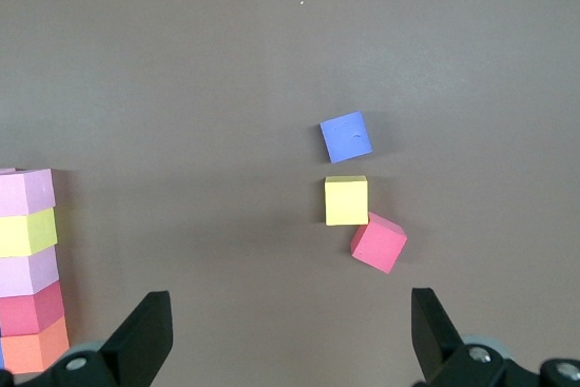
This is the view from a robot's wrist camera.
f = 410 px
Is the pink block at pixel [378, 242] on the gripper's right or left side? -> From what I can see, right.
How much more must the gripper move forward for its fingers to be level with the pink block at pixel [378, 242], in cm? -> Close to 41.0 cm.
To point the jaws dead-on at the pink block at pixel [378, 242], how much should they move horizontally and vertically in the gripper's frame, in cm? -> Move 9.9 cm right and 12.3 cm down.
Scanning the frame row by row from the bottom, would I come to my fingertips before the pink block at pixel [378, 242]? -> Yes.
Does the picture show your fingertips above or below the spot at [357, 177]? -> In the picture, the fingertips are below the spot at [357, 177].
